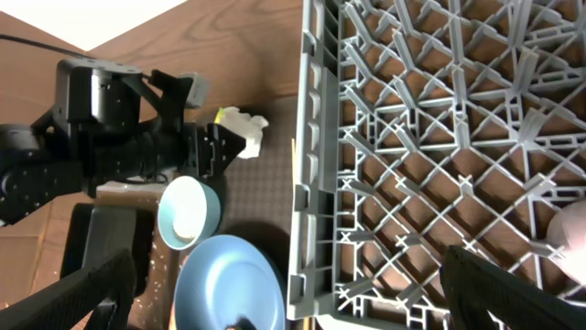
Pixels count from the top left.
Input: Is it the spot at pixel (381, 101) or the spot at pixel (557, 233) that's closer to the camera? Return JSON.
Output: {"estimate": "spot at pixel (557, 233)"}
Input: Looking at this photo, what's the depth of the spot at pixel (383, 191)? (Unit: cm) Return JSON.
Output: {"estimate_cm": 36.6}
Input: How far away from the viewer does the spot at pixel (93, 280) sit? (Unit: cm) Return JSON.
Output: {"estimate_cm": 7.4}
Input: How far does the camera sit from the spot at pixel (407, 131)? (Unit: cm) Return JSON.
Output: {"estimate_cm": 29.3}
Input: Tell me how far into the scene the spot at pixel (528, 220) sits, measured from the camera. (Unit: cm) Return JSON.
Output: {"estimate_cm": 28.3}
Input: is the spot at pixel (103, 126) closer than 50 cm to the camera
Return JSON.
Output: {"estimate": true}
